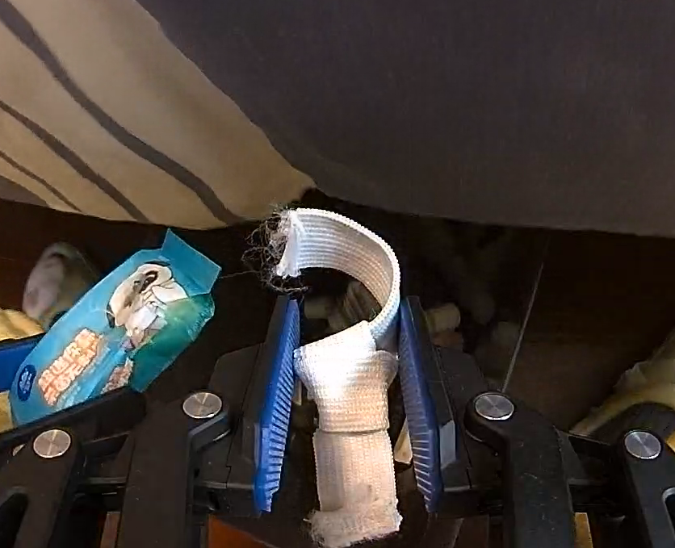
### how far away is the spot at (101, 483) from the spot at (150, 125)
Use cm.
~11 cm

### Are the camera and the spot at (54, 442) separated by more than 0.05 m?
yes

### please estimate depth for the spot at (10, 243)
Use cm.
Somewhere near 57 cm.

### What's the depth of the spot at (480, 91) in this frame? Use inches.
That's 4 in.

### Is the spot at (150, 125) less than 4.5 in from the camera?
no

